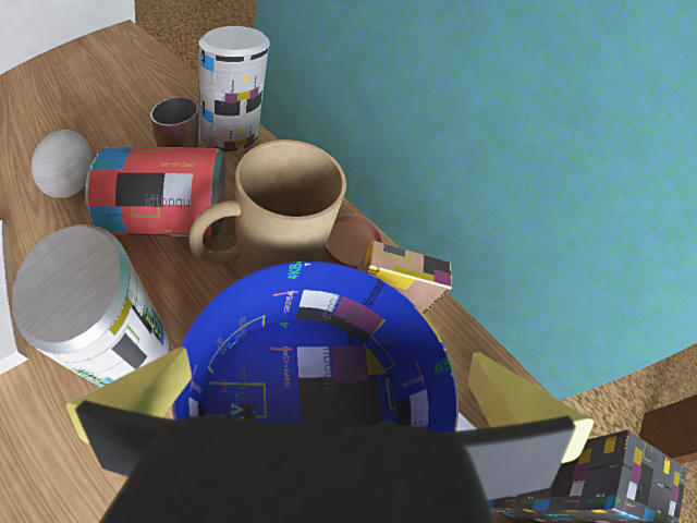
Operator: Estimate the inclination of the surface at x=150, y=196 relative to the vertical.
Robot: 42 deg
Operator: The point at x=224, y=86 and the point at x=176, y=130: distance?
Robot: 5.8 cm
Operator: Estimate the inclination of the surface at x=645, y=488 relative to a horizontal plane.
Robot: 0 deg
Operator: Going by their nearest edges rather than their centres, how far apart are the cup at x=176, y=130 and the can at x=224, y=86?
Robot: 1.0 cm
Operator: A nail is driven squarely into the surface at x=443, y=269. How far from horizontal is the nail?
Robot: 90 deg
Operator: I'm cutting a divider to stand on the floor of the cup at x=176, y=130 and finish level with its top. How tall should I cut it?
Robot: 6.1 cm
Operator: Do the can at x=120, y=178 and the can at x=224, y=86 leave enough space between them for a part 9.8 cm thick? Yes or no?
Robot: No
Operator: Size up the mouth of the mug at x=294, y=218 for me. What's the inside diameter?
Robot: 6.8 cm
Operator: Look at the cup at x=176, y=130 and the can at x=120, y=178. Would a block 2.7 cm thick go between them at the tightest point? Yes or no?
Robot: No
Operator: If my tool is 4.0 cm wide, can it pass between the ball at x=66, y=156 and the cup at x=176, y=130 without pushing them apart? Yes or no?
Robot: Yes
